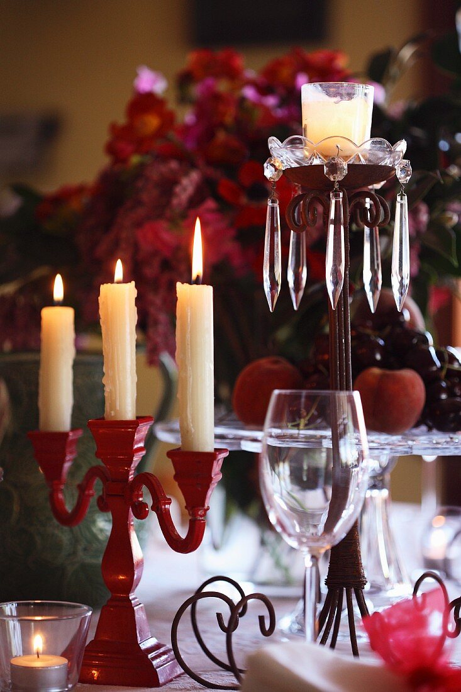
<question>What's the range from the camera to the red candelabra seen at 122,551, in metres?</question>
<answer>That's 1.057 metres.</answer>
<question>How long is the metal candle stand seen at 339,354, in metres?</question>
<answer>Around 0.363 metres long.</answer>
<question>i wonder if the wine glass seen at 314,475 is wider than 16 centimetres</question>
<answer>no</answer>
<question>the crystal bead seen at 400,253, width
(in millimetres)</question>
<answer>It measures about 12 millimetres.</answer>
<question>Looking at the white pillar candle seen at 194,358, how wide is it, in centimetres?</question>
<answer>It's about 2.6 centimetres across.</answer>
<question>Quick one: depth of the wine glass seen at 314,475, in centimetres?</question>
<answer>I'd say 92.1 centimetres.</answer>
